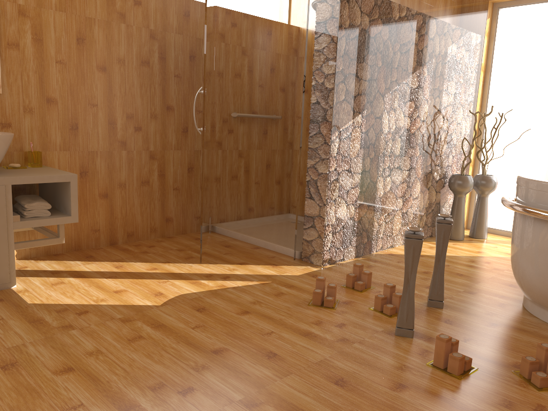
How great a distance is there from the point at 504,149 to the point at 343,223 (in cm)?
204

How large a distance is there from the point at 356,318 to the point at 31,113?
2200 mm

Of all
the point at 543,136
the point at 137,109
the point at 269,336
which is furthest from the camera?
the point at 543,136

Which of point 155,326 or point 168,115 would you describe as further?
point 168,115

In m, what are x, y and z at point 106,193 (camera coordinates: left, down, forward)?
(1.14, -0.08, 3.23)

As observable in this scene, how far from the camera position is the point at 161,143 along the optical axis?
3.46 metres

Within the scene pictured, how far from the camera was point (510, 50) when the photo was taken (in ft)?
13.4

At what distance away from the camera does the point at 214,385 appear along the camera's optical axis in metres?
1.62

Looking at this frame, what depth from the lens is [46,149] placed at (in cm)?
291

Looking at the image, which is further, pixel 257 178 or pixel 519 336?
pixel 257 178

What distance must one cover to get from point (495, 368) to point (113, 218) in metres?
2.51

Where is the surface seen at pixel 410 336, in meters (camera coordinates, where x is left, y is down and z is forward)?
(-0.59, 0.57, 2.06)

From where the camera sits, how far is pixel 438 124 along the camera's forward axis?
375cm

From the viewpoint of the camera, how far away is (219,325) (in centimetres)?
210

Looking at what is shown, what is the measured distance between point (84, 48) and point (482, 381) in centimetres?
283

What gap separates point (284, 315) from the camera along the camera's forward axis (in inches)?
88.4

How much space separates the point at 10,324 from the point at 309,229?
173 centimetres

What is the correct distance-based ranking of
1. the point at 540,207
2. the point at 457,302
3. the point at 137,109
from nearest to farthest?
the point at 540,207 → the point at 457,302 → the point at 137,109

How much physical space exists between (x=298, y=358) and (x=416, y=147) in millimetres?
2240

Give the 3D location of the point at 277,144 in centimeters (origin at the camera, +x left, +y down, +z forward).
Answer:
(-3, -55, 429)

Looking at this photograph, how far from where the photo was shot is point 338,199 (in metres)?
2.99

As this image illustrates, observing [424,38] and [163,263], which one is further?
[424,38]

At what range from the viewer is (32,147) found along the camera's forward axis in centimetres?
286
